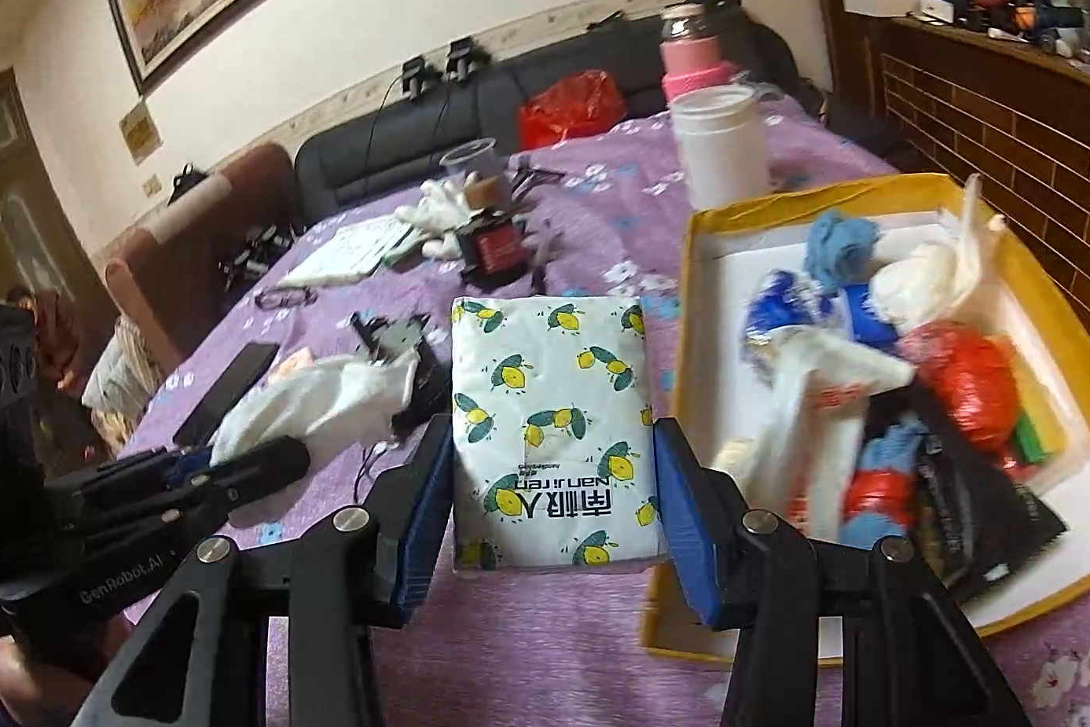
From the image, the width of the lemon-print tissue pack at column 550, row 376 is estimated at 4.9 cm.
The actual distance between the blue cloth at column 838, row 245 and the lemon-print tissue pack at column 550, row 376 is close to 23.7 cm.
Looking at the blue cloth at column 838, row 245 and the lemon-print tissue pack at column 550, row 376, what sits nearer the lens is the lemon-print tissue pack.
